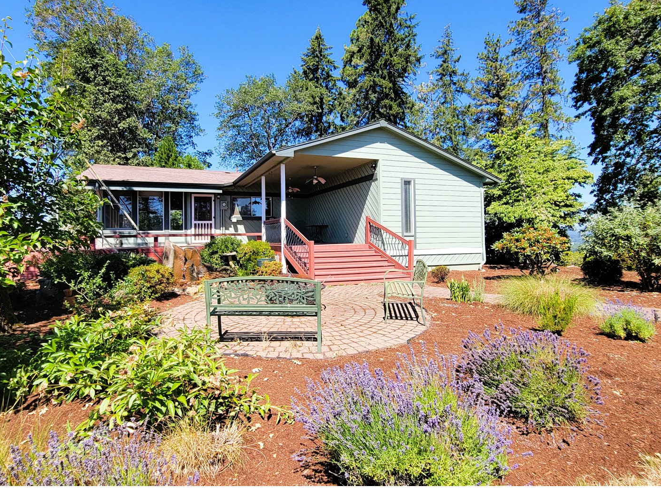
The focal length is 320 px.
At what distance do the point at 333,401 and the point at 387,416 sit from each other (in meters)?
0.40

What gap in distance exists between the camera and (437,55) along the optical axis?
2595cm

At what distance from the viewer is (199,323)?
5.49 metres

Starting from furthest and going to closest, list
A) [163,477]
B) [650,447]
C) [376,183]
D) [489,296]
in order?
[376,183], [489,296], [650,447], [163,477]

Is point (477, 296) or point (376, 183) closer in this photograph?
point (477, 296)

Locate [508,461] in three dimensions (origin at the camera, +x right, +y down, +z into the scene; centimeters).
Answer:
(128, 155, 257)

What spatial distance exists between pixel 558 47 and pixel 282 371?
2784 cm

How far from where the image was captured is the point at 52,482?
1.94m

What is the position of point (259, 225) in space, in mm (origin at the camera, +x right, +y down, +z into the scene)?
(-3989, -1306, 16753)

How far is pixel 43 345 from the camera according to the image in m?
3.08

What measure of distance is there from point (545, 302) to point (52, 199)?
747 centimetres

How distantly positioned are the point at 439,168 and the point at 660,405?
11.0 metres

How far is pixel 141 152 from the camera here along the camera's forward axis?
944 inches

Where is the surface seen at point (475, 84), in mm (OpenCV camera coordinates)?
(10576, -12266, 24092)

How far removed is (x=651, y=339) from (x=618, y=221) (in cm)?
573

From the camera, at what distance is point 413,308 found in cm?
631

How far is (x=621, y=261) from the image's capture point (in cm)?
949

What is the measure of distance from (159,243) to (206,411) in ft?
43.6

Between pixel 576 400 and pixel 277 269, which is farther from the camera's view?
pixel 277 269

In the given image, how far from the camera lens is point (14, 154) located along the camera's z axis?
9.76ft

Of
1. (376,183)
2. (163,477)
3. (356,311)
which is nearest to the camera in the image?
(163,477)

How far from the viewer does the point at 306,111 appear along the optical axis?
27369 millimetres

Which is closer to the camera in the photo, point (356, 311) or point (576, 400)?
point (576, 400)
